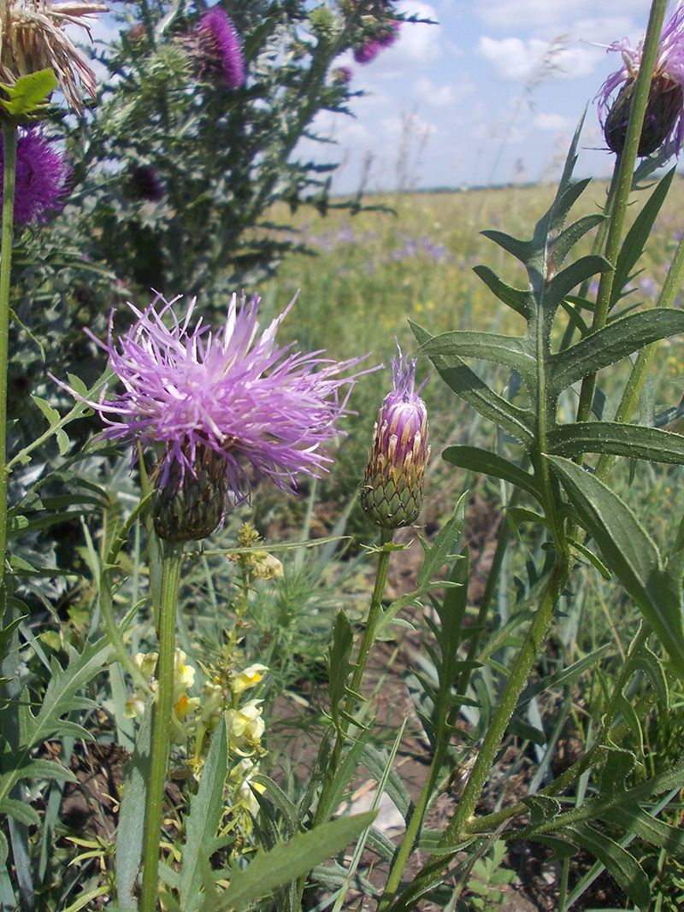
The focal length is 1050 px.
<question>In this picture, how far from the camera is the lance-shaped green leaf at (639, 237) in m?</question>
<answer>Around 0.23 metres.</answer>
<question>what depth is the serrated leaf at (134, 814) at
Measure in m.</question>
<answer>Around 0.21 metres.</answer>
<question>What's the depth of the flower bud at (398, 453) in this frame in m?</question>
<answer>Around 0.23 metres.</answer>
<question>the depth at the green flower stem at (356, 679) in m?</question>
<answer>Around 0.22 metres.</answer>
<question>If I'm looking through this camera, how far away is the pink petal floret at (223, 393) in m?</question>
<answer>Around 0.20 metres.</answer>
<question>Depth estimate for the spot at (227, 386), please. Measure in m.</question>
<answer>Around 0.20 metres.</answer>
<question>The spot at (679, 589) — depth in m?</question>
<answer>Around 0.17 metres.</answer>
